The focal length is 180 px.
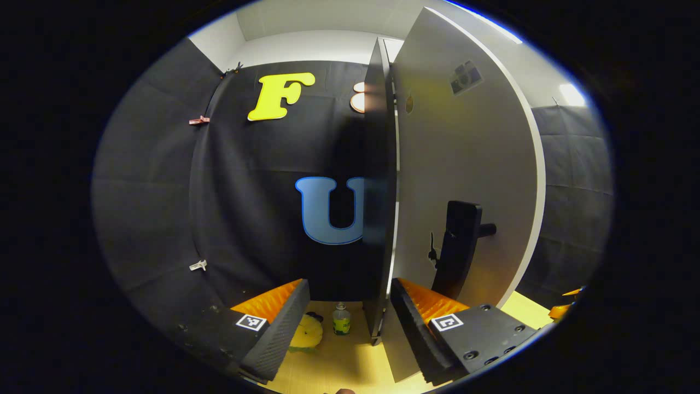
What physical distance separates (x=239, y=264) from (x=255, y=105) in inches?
31.92

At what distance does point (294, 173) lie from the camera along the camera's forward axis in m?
0.636

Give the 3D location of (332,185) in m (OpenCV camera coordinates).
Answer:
(-0.060, -0.054, 0.633)

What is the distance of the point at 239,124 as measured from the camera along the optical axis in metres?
0.586

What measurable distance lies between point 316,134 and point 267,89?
395mm

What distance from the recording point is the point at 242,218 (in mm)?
608

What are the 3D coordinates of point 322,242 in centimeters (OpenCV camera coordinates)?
(-10.1, 19.2, 64.8)

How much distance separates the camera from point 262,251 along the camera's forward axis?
63.2 cm

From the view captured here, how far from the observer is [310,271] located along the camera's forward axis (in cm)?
66.3

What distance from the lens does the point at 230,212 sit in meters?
0.595

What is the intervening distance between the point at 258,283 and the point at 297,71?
115.8 cm

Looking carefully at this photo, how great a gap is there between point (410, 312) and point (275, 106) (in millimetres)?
834

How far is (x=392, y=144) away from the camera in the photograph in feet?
1.046

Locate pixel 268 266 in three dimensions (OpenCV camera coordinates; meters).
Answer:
(-0.346, 0.330, 0.639)

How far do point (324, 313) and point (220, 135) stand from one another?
0.981 meters

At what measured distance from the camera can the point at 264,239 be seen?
2.072ft

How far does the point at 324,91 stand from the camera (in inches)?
24.97

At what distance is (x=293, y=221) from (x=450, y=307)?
63.3 cm
